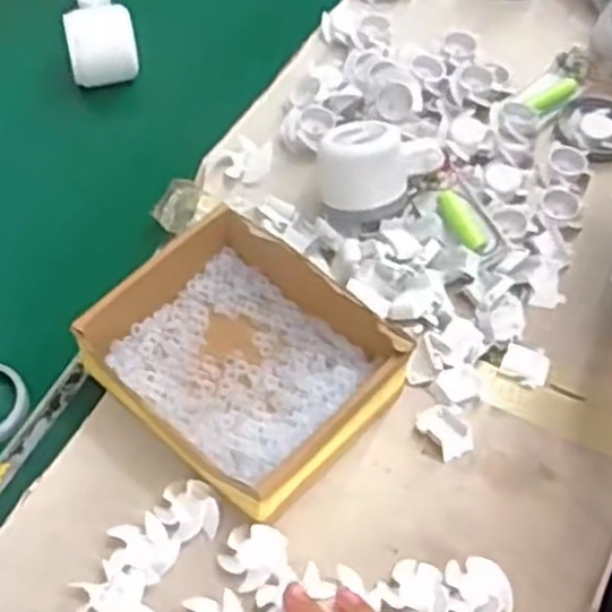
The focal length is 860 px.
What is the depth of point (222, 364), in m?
0.514
